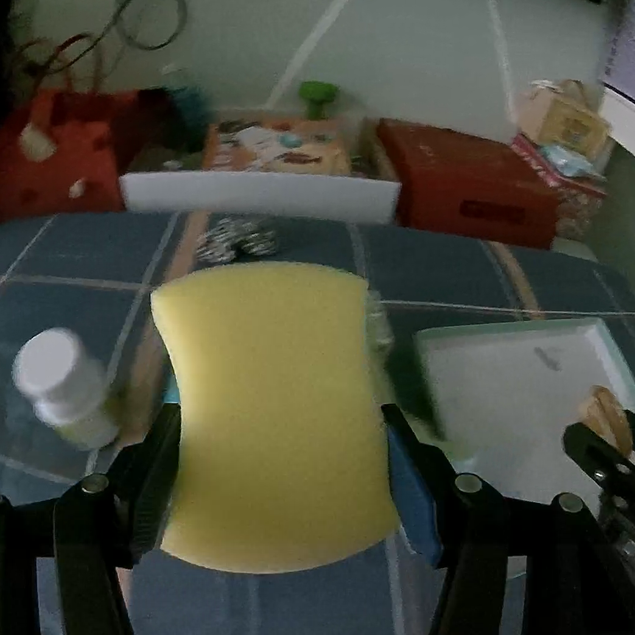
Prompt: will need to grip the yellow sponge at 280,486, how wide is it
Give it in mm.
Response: 56mm

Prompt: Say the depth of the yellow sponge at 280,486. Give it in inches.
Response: 3.5in

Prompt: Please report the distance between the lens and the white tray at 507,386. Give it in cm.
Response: 31.9cm

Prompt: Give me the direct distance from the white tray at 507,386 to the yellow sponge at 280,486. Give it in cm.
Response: 32.5cm

